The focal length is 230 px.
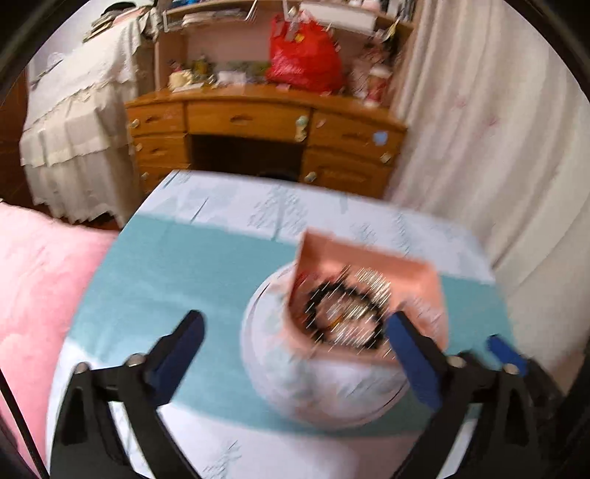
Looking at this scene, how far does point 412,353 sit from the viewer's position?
0.270 ft

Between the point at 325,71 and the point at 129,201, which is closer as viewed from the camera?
the point at 325,71

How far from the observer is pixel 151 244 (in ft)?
0.895

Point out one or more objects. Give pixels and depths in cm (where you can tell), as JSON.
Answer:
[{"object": "pink quilt", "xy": [33, 294]}, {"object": "white ruffled cover", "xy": [74, 122]}, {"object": "red bag", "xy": [302, 62], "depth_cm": 63.2}]

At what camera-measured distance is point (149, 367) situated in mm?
63

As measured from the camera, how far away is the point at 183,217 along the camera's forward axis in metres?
0.313

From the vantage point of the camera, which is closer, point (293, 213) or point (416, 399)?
point (416, 399)

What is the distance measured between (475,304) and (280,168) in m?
1.071

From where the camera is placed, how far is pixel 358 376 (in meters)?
0.199

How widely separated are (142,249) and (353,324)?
28.7cm

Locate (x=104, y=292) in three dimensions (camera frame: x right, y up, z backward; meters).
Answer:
(-0.244, -0.055, -0.212)

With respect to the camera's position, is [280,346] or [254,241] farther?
[254,241]

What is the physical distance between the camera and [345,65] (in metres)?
0.832

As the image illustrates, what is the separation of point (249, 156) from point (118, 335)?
3.647 feet

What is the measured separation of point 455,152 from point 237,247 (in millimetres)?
519

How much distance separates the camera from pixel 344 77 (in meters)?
0.784

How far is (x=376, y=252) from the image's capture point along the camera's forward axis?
0.253 m

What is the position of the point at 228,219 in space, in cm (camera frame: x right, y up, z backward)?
(-9.6, 4.5, -32.1)
